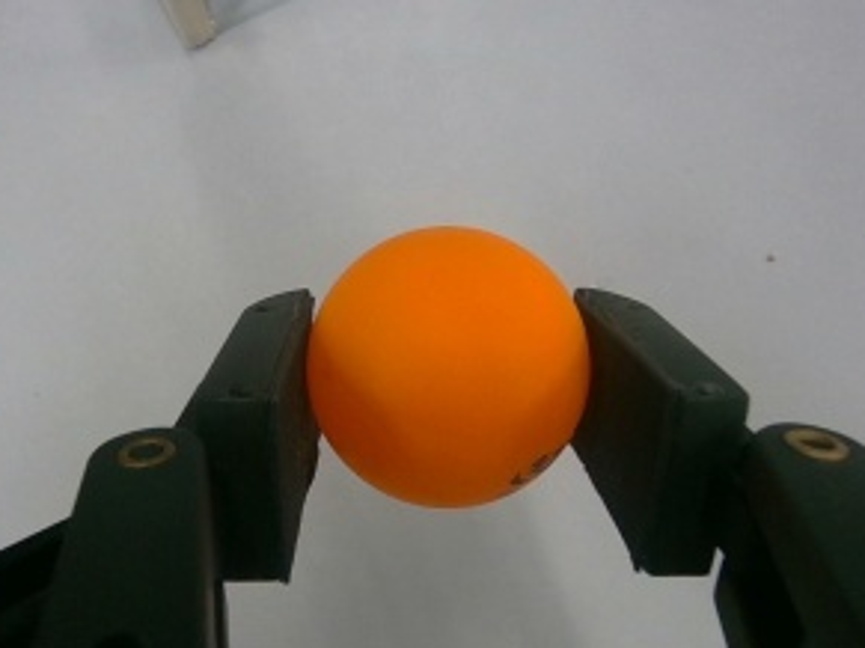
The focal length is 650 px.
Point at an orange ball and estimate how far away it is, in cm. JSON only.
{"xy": [447, 361], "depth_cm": 8.7}
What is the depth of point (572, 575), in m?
0.18
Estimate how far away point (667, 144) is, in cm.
19.2
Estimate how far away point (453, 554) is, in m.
0.19
